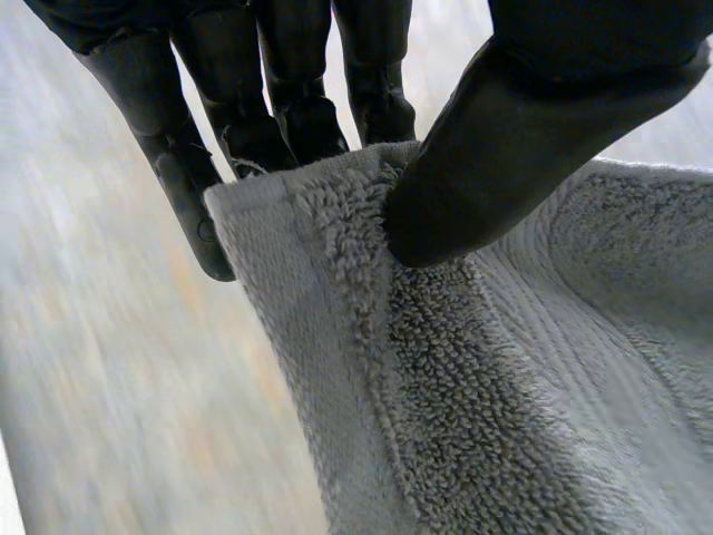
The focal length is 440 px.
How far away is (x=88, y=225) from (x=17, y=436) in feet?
0.779

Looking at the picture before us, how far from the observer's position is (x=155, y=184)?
538 mm

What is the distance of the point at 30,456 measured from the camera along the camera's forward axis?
0.447 metres

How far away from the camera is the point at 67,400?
465 millimetres

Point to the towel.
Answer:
[468,380]

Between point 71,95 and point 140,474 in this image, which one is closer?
point 140,474

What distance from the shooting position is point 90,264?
505mm

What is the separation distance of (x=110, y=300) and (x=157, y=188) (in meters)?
0.145

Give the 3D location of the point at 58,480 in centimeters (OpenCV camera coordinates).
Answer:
(-30.7, 21.5, 44.5)

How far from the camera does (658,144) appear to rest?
2.107 feet

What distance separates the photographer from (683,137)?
25.61 inches

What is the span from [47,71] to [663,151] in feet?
2.827

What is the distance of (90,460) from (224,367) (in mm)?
162

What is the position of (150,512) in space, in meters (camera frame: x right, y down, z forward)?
(-0.213, 0.248, 0.446)

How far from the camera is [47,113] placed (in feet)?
1.798

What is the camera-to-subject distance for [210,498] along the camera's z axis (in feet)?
1.495
